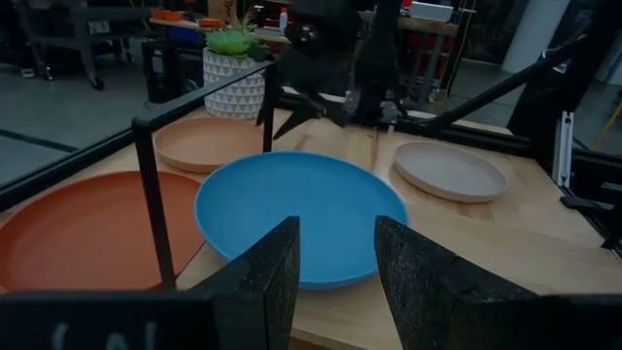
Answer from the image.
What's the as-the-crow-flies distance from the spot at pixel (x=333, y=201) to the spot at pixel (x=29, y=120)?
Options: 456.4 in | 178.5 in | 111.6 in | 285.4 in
111.6 in

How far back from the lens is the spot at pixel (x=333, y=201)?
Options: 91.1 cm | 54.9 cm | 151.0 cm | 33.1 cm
33.1 cm

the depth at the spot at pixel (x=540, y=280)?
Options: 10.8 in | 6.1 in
10.8 in

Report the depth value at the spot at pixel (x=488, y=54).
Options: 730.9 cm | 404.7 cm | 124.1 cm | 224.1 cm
404.7 cm

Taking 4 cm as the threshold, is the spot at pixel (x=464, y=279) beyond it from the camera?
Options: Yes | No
Yes

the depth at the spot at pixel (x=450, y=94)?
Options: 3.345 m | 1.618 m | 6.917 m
3.345 m

